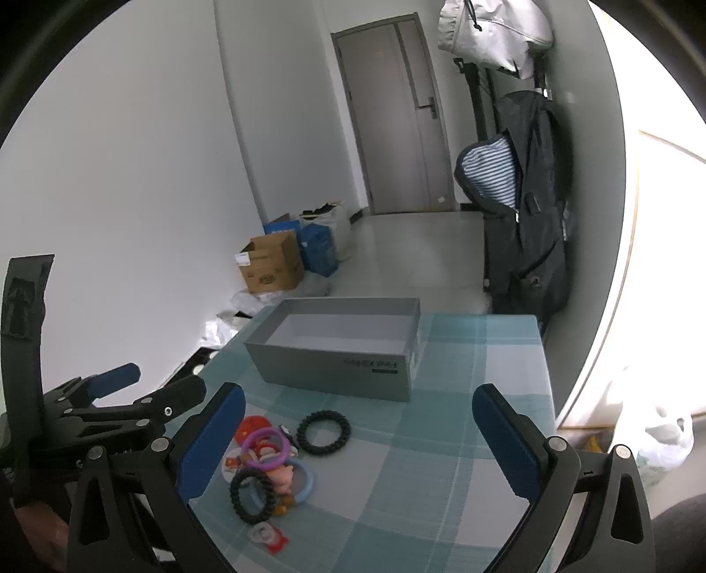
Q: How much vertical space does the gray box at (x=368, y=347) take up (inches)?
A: 2.4
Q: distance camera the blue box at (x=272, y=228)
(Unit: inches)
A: 53.5
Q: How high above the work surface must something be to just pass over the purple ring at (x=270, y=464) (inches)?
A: 0.9
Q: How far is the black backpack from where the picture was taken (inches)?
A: 14.7
